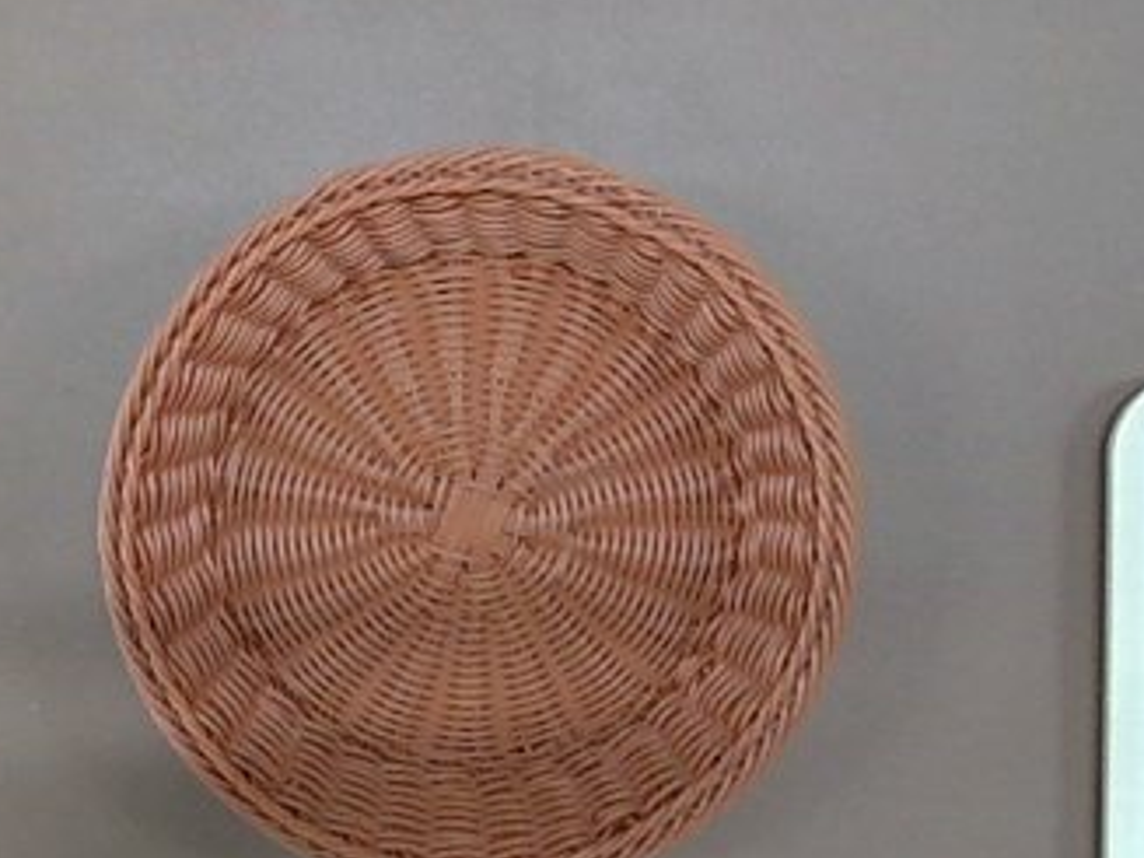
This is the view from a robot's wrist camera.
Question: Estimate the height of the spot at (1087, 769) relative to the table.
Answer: 0.0 in

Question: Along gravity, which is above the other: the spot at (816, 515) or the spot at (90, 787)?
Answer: the spot at (816, 515)

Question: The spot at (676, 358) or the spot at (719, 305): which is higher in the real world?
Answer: the spot at (719, 305)

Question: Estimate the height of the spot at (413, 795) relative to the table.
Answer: 1.0 in

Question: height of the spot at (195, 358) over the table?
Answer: 1.8 in

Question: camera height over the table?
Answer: 22.7 in

